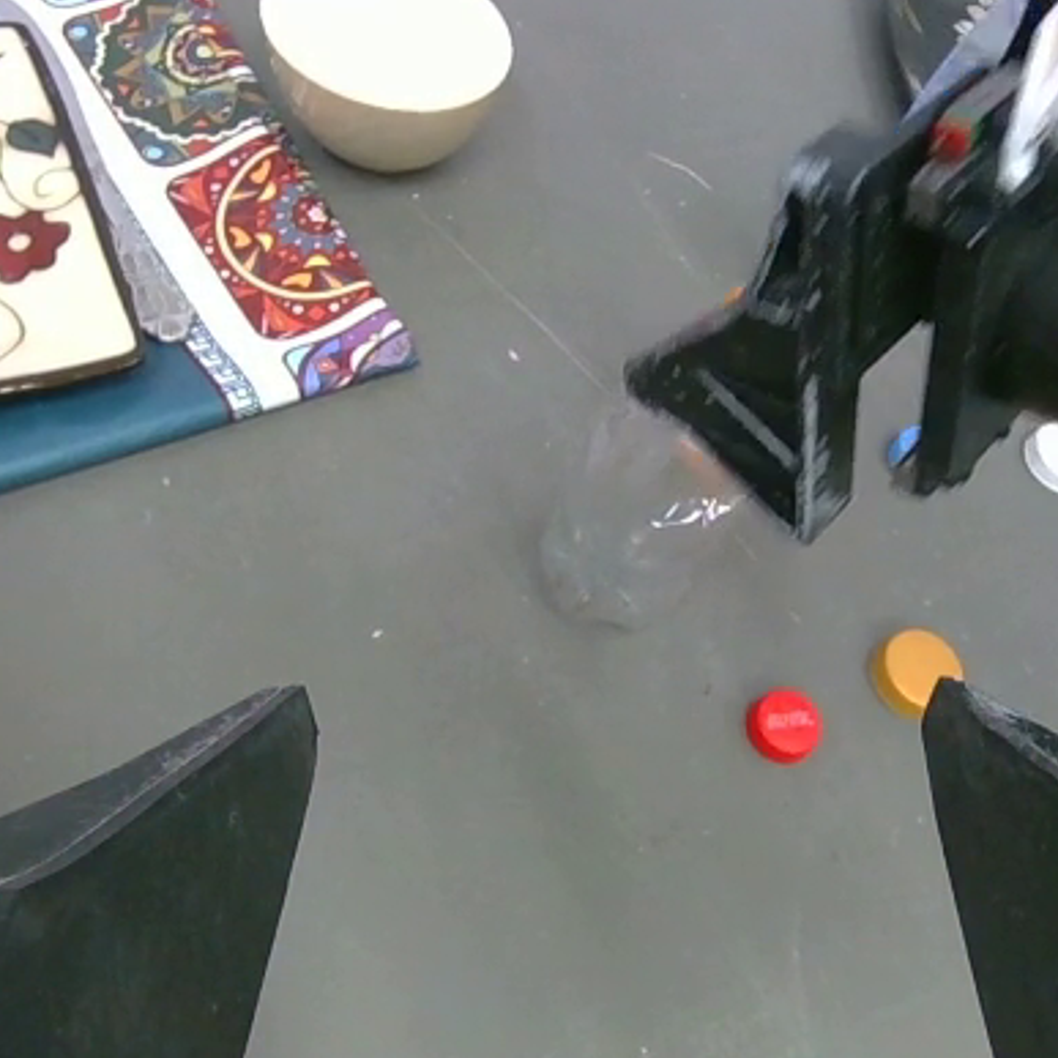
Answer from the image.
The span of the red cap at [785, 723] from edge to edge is 0.032 metres.
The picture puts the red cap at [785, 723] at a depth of 0.442 metres.
